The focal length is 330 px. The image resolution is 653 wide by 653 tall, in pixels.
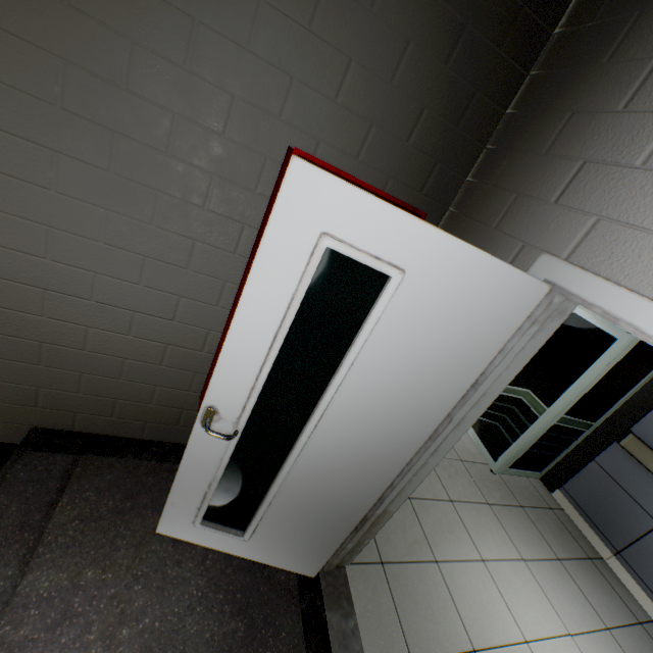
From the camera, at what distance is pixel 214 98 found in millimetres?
1364

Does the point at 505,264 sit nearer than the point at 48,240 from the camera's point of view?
Yes

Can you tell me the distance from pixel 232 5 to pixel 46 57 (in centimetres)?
71

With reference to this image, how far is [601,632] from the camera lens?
257cm

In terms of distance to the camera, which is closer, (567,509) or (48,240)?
(48,240)

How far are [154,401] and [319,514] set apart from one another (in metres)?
1.26

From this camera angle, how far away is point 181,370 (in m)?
2.04

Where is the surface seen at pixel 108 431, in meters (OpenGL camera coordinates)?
(-1.45, -0.70, -2.18)

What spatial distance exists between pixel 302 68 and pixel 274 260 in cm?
89

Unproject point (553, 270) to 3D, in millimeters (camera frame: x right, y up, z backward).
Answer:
(813, 199, -1170)

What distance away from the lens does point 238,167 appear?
1517mm

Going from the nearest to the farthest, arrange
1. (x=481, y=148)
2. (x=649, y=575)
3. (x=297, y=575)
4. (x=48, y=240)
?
(x=48, y=240)
(x=481, y=148)
(x=297, y=575)
(x=649, y=575)

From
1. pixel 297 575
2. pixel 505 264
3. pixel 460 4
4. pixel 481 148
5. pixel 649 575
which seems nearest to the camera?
pixel 505 264

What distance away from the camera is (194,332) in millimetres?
1921

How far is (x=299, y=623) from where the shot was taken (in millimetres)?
1784

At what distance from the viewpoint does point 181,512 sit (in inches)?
69.4

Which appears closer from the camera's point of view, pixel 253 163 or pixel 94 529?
pixel 253 163

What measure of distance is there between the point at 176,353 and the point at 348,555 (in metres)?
1.67

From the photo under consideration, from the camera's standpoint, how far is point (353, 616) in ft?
6.32

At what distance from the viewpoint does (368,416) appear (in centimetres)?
142

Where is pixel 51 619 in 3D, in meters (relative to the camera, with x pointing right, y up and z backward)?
(-1.20, -1.27, -1.42)

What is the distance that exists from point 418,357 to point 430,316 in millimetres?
178

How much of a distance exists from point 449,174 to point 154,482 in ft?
8.29
